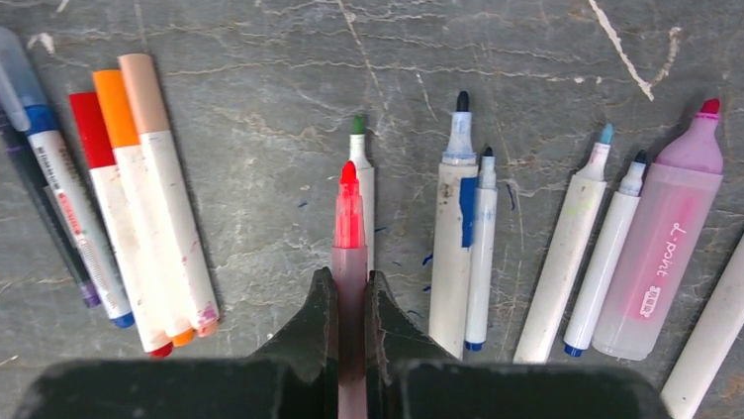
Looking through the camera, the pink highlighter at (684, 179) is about 15 centimeters away.
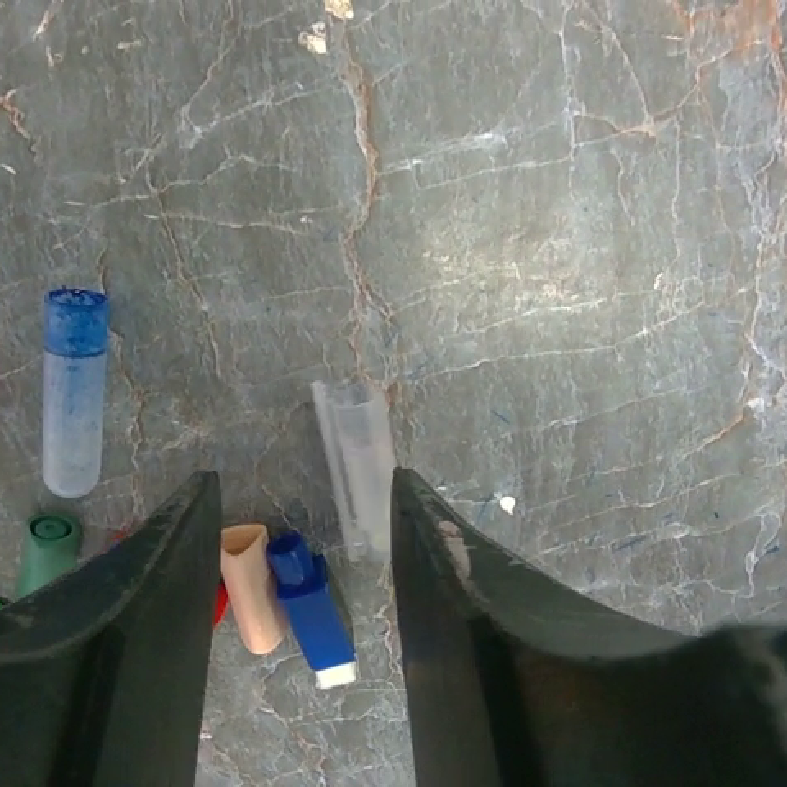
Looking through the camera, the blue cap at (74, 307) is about 13 centimeters away.
